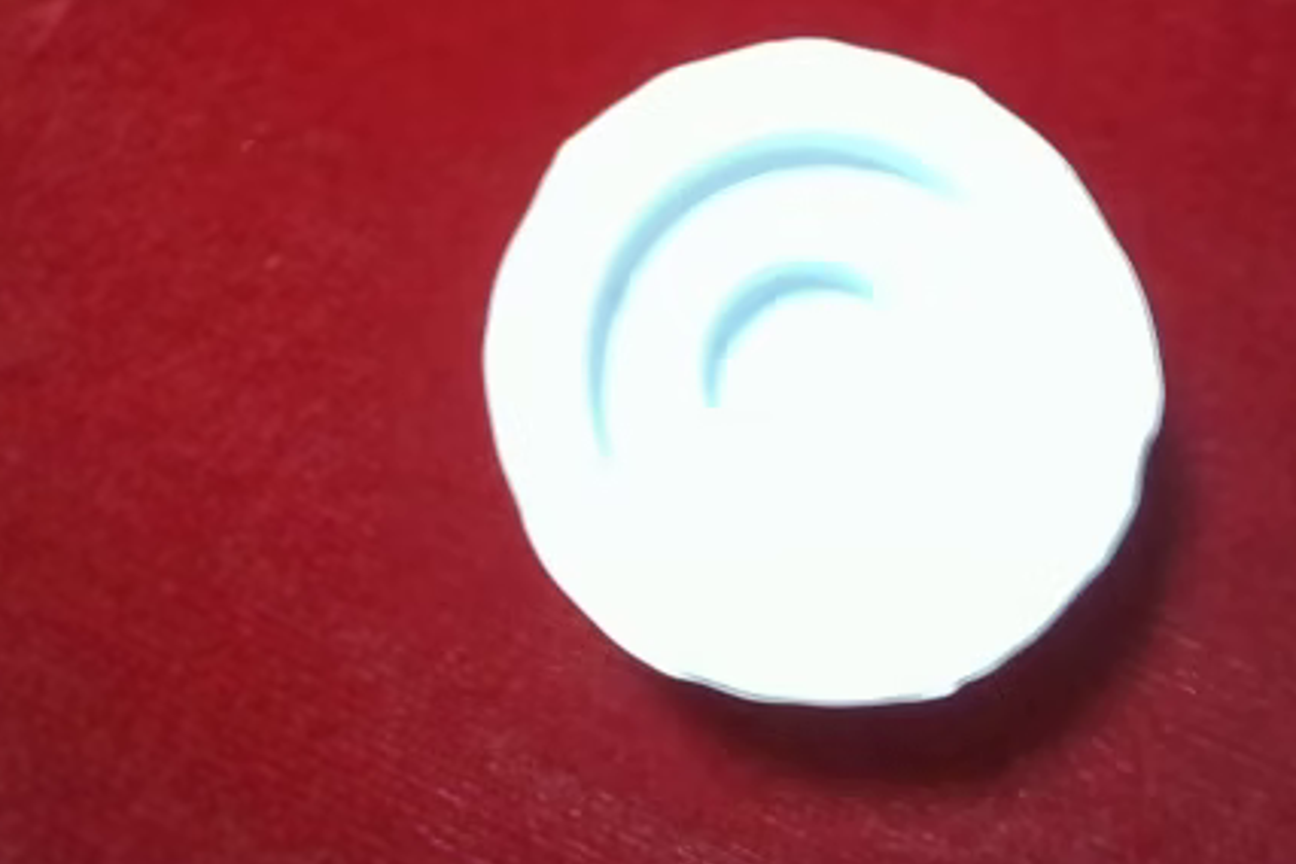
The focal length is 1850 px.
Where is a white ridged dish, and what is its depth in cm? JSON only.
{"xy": [825, 366], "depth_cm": 30.3}
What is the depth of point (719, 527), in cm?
28.9
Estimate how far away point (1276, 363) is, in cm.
32.1
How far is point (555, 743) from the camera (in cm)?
30.9
